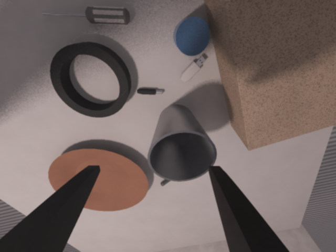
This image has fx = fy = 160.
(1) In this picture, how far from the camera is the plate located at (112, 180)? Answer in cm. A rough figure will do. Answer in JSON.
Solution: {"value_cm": 34}
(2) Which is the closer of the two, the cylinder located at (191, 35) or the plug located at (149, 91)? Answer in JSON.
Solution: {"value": "cylinder"}
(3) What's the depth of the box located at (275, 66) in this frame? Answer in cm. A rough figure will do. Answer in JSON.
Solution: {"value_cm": 16}
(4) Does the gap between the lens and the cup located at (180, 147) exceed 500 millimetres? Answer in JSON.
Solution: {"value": false}
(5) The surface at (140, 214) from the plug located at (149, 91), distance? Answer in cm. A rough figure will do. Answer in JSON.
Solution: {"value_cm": 36}
